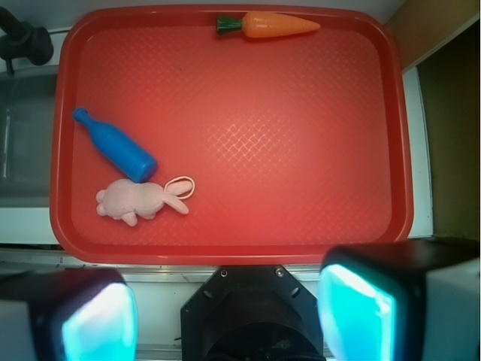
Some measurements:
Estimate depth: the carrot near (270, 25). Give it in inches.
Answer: Depth: 11.1 inches.
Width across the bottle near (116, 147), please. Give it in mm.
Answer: I'd put it at 32 millimeters.
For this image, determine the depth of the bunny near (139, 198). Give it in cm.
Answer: It's roughly 24.8 centimeters from the lens.
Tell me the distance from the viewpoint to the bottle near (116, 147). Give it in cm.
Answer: Roughly 25.5 centimeters from the viewpoint.
